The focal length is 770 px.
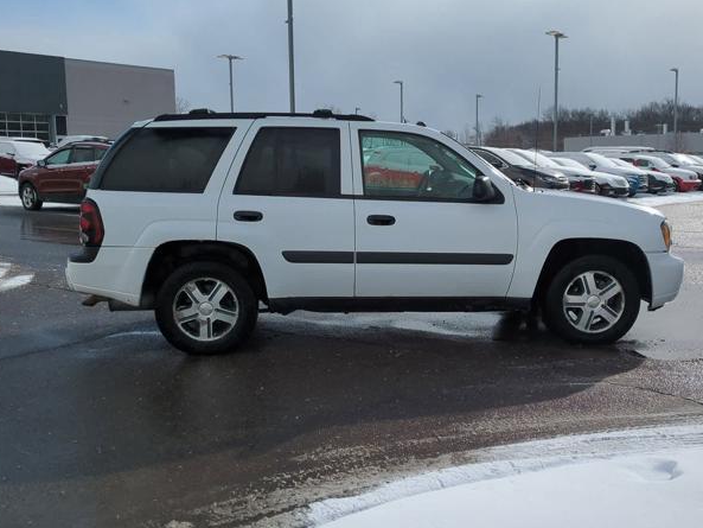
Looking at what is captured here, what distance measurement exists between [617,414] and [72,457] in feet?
10.9

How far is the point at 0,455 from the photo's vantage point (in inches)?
175

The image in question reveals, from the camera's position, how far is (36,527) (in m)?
3.62

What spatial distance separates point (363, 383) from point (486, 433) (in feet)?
4.13

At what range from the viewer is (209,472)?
13.6 feet

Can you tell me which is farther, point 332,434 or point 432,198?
point 432,198

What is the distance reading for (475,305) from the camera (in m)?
6.26

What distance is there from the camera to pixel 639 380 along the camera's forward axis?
5.63 m

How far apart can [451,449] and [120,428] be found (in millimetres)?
2064

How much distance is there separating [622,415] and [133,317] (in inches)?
197

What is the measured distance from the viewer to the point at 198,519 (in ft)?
11.9

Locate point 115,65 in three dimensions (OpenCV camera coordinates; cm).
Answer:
(-2157, -1811, 7065)

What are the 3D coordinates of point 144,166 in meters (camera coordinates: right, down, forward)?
(-1.66, -0.78, 6.19)

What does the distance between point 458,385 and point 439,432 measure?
96 centimetres

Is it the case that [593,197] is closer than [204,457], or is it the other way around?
[204,457]

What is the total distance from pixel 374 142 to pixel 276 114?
87 cm

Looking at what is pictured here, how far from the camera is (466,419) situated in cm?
486

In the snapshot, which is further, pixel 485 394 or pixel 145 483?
pixel 485 394

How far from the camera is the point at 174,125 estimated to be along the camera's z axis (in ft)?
20.7

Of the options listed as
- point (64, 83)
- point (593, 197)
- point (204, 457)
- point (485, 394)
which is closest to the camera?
point (204, 457)

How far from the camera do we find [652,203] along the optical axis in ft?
81.8

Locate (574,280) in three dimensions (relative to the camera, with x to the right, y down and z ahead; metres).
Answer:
(1.84, 0.14, 6.34)

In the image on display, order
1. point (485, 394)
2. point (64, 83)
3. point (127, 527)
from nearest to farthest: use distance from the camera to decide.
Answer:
point (127, 527)
point (485, 394)
point (64, 83)
